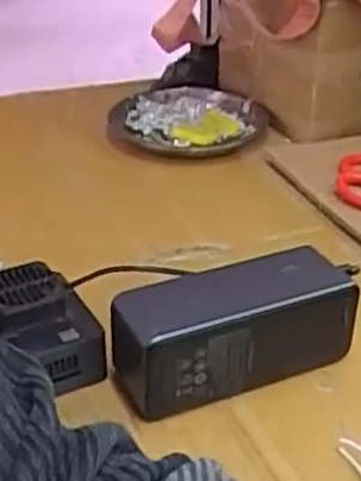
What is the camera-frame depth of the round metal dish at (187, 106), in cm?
72.1
